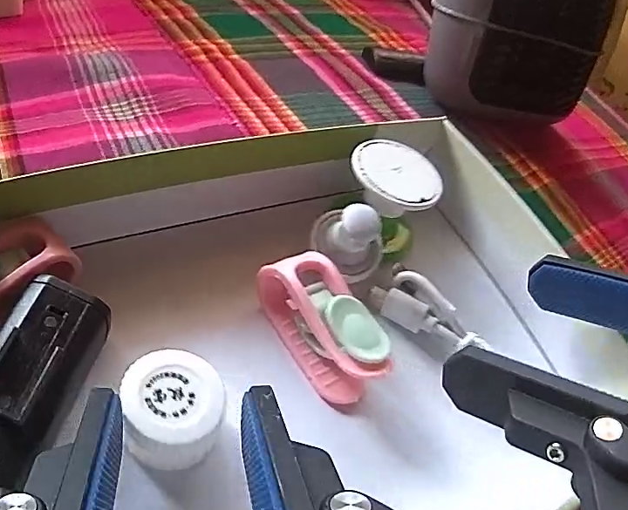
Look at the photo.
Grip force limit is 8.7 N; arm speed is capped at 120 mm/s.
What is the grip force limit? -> 8.7 N
How far is it from the point at (173, 404) over to the spot at pixel (126, 307) (centimetres)? Just the number. -> 4.8
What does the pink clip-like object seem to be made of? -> Plastic
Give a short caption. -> Gripper fingers reach into a white-lined box of small household items.
Tell me if the point at (173, 404) is nearer to the camera than 30 centimetres. Reply YES or NO. -> YES
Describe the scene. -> A shallow open box with a white interior holds several small items, including a pink clip-like object, a white cable and a round white cap. Black and blue gripper fingers reach in from the bottom and right edges. Around the box is a colorful patterned cloth, with a dark object standing on it at the upper right.
how far away is the spot at pixel (180, 234) from the camera in this shot
I need it in centimetres. Just the number. -> 18.4
